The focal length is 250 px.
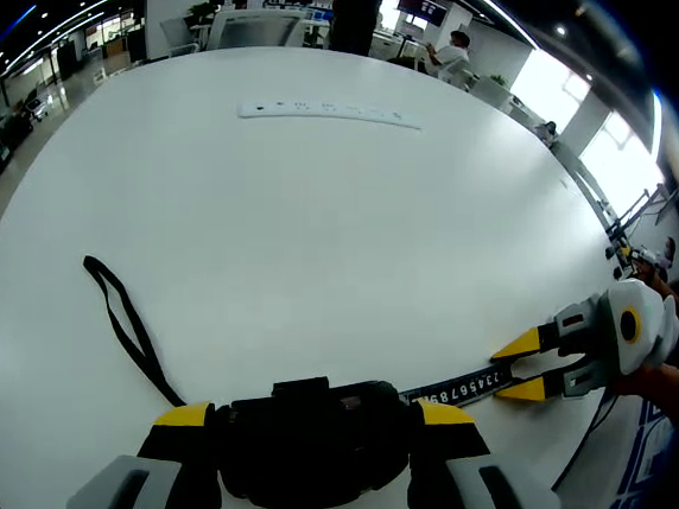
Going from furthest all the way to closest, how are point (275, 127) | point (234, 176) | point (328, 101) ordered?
point (328, 101) > point (275, 127) > point (234, 176)

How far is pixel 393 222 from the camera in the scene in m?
0.232

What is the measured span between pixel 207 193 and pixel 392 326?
0.651 ft

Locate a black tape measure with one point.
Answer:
(316, 438)

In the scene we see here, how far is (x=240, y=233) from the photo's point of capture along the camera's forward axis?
0.192 metres

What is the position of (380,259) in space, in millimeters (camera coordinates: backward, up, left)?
(-206, -4, -34)

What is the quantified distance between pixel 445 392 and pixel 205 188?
0.265 m

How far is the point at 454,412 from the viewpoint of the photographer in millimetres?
80

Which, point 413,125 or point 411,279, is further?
point 413,125

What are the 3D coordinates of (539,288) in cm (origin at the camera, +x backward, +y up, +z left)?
(-24.2, -3.4, -25.5)

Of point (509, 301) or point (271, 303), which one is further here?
point (509, 301)

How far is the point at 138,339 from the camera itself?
4.92 inches

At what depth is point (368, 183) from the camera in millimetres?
255

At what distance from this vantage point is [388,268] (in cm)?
20.3

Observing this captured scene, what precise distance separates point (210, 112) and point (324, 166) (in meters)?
0.210

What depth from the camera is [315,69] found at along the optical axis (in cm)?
46.5

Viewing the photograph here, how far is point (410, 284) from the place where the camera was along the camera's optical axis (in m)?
0.199

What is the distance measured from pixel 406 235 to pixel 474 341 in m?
0.113
